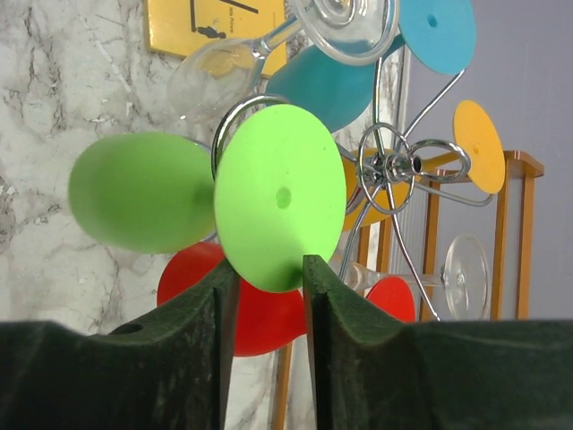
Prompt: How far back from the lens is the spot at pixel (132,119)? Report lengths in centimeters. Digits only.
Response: 42.6

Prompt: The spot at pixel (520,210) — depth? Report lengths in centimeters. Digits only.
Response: 47.0

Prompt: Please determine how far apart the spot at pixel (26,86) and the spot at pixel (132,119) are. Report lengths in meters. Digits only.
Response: 0.106

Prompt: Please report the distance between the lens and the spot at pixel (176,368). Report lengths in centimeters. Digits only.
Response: 6.3

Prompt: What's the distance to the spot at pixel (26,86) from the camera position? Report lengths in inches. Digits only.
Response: 14.1

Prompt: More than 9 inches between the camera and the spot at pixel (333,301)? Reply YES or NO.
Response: NO

